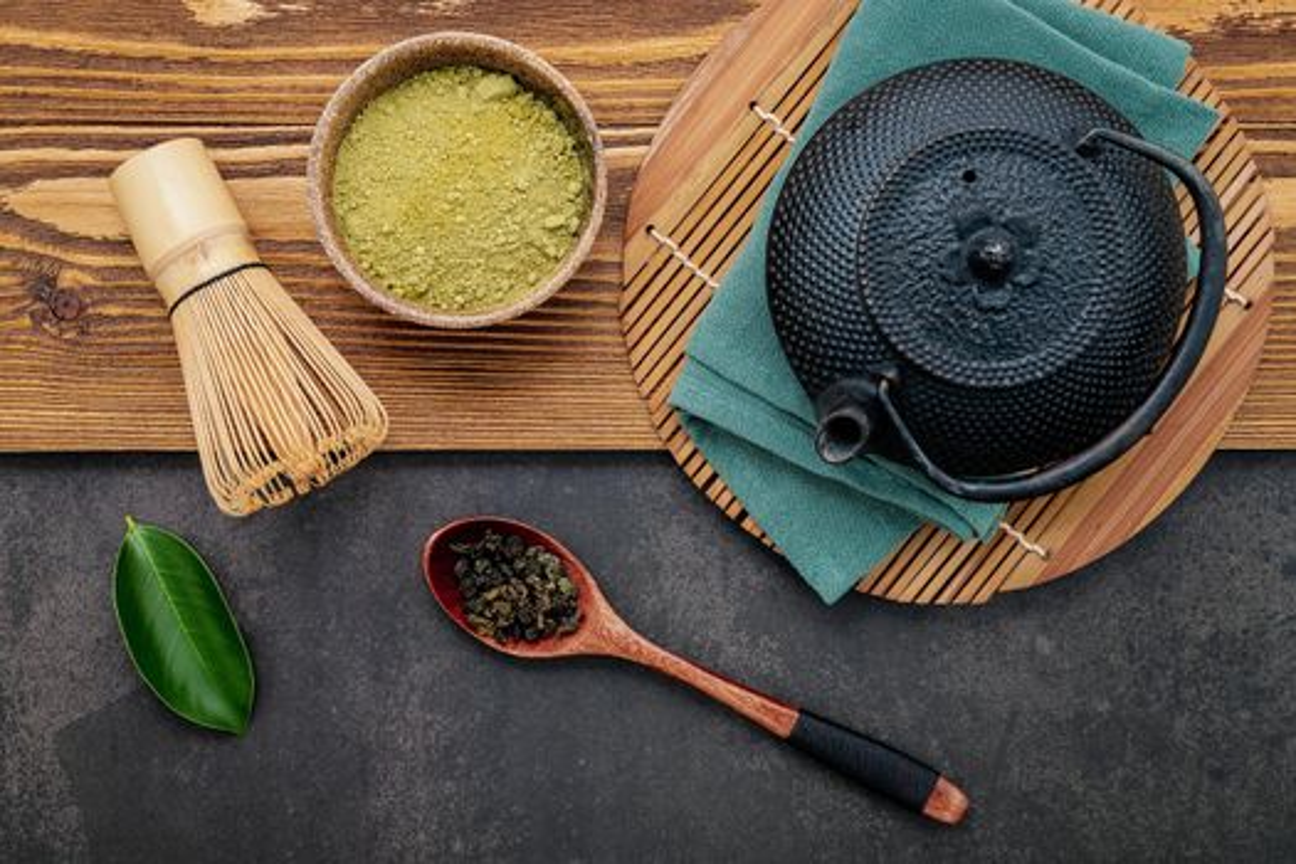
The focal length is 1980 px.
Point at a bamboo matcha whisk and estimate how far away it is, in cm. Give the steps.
Position in the image: (240, 341)
Edge pixels: (151, 149), (314, 485)
Apparent size = √((314 − 151)² + (485 − 149)²) = 373 px
True size ≈ 12.7 cm
Depth = focal length × true size / apparent size = 1980 × 12.7 / 373 = 67.4 cm
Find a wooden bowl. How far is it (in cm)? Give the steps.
Position in the image: (391, 77)
Edge pixels: (376, 304), (502, 40)
Apparent size = √((502 − 376)² + (304 − 40)²) = 293 px
True size ≈ 9.8 cm
Depth = focal length × true size / apparent size = 1980 × 9.8 / 293 = 66.2 cm
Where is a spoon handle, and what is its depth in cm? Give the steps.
Position in the image: (818, 736)
Edge pixels: (625, 643), (966, 810)
Apparent size = √((966 − 625)² + (810 − 643)²) = 380 px
True size ≈ 13.5 cm
Depth = focal length × true size / apparent size = 1980 × 13.5 / 380 = 70.3 cm
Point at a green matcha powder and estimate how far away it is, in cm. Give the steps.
Position in the image: (460, 188)
Edge pixels: (334, 186), (588, 193)
Apparent size = √((588 − 334)² + (193 − 186)²) = 254 px
True size ≈ 8.6 cm
Depth = focal length × true size / apparent size = 1980 × 8.6 / 254 = 67.0 cm
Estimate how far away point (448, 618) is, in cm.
72.1
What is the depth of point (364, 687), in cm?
72.4
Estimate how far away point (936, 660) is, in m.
0.722
